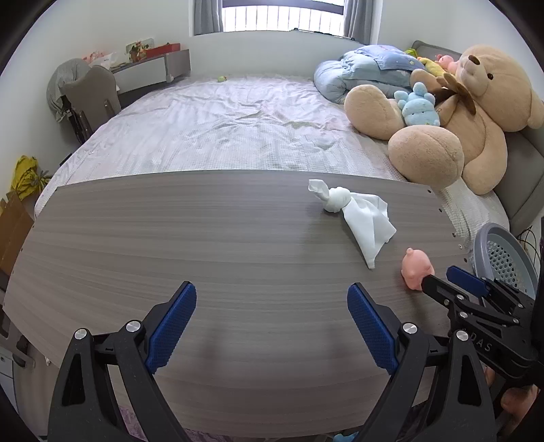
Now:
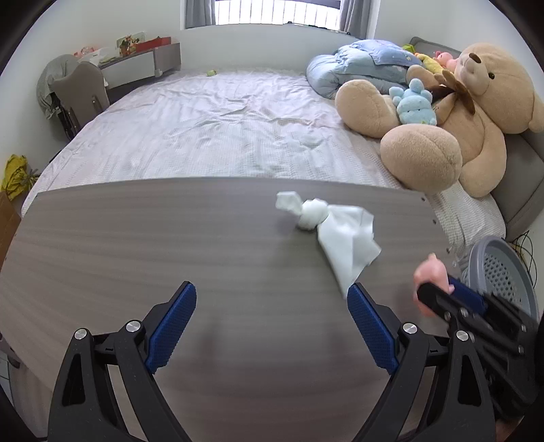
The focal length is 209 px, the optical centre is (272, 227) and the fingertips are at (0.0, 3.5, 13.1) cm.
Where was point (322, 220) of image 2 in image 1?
[346, 204]
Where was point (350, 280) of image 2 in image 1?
[373, 253]
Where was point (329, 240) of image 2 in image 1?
[353, 220]
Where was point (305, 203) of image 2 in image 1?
[331, 190]
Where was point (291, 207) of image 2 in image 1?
[321, 191]
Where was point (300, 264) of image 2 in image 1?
[329, 241]
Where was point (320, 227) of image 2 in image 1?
[344, 209]
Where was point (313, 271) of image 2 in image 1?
[341, 247]
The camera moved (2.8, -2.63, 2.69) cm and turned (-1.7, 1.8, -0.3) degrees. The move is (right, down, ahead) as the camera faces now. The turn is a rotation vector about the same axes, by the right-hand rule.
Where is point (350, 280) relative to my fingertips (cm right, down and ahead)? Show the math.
Match in image 1: (373, 253)
Lens distortion: small
Corrected for the turn = (373, 253) rotated by (1.7, -1.8, 0.3) degrees = (365, 247)
Shift in y = 247 - 280 = -33 px
Pixels from centre = 247 - 227 = 20 px
Depth = (focal length * move down - pixels from centre * move ahead) / shift = (209 * (-2.63) - 20 * 2.69) / (-33) = (-549.67 - 53.8) / (-33) = -603.47 / (-33) = 18.3 cm
Right of the camera: about 7.4 cm
Down from the camera: about 5.0 cm
From the fingertips = (right, down, depth) - fingertips = (7.4, 5.0, 18.3) - (0.0, 3.5, 13.1) = (7.4, 1.5, 5.2) cm
Between the fingers? no
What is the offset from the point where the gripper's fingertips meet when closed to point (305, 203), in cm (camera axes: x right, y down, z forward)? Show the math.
Match in image 1: (331, 190)
Lens distortion: too large to triangulate
Estimated depth: about 20.3 cm
Right of the camera = (x - centre x) * depth / focal length = (305 - 272) * 20.3 / 209 = 3.2 cm
Down from the camera = (y - centre y) * depth / focal length = (203 - 227) * 20.3 / 209 = -2.3 cm
From the fingertips = (right, down, depth) - fingertips = (3.2, -2.3, 20.3) - (0.0, 3.5, 13.1) = (3.2, -5.8, 7.2) cm
Between the fingers? no
